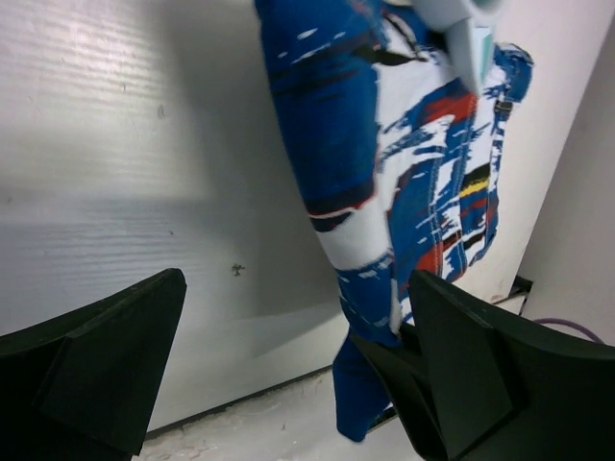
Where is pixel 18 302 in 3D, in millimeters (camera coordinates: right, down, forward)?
(-133, 30, 169)

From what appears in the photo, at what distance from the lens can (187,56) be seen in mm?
176

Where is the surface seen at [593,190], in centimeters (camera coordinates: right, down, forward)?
(45.0, -7.2, 58.9)

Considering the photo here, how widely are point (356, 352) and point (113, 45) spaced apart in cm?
19.4

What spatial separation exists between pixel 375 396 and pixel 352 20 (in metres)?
0.192

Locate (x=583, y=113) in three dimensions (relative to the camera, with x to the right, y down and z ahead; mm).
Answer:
(373, -167, 506)

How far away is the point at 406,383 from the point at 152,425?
0.547 ft

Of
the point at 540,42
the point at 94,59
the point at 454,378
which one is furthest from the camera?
the point at 540,42

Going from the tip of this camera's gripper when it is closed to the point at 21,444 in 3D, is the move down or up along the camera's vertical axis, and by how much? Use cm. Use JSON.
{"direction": "down", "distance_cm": 2.3}

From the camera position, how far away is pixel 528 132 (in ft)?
1.368

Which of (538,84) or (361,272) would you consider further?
(538,84)

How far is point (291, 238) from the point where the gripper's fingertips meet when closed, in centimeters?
10.9

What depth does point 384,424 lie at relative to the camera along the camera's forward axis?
441mm

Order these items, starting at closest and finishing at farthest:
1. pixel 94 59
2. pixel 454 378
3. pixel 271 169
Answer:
pixel 454 378 < pixel 94 59 < pixel 271 169

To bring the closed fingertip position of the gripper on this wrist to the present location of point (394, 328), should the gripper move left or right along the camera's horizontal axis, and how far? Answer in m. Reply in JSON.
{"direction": "right", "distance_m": 0.048}

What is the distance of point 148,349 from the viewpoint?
11.8cm

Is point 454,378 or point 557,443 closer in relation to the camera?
point 557,443

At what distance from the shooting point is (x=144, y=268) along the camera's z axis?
0.201 metres

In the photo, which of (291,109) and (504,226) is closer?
(291,109)

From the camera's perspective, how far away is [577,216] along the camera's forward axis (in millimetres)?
606

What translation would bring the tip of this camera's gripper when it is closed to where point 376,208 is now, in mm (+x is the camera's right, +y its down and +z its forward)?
(33, -27, 5)

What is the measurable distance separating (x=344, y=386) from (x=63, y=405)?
0.172 metres

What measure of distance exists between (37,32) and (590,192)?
0.711 m

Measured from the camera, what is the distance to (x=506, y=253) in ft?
1.680

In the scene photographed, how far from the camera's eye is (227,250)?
229 millimetres

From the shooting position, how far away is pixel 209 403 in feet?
0.875

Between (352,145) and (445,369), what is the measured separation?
8.1cm
